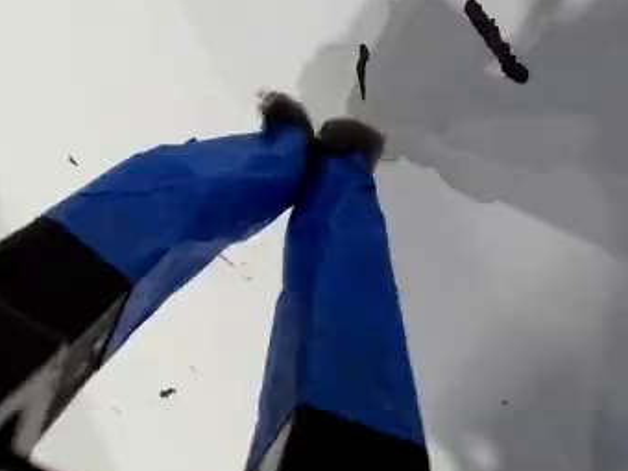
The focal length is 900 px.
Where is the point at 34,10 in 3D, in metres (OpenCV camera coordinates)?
(-0.068, -0.055, 0.220)

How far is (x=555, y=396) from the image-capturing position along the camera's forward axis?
15.5 cm

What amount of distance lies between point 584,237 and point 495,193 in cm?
1.6

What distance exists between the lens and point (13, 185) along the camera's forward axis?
25.1 centimetres

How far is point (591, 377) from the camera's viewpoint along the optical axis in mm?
149

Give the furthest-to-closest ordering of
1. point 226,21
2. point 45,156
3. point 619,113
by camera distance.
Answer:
point 45,156
point 226,21
point 619,113

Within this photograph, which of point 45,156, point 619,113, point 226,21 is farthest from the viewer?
point 45,156

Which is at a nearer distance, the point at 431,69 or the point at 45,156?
the point at 431,69

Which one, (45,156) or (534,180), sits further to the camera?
(45,156)

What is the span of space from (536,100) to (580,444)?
0.059 metres

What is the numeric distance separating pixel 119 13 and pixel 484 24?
9.1 cm

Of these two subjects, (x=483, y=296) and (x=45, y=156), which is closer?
(x=483, y=296)

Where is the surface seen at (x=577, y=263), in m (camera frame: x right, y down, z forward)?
(0.042, 0.004, 0.145)

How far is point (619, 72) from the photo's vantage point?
0.131 meters

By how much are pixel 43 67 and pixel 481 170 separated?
12.4cm

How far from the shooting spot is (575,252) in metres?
0.144

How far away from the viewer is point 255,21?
172mm

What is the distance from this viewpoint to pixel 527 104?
0.464 feet

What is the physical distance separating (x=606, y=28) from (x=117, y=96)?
117 millimetres

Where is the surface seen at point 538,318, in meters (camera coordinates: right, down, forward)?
(0.038, 0.014, 0.153)

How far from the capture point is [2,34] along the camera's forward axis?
9.12 inches

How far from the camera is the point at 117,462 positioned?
251 mm
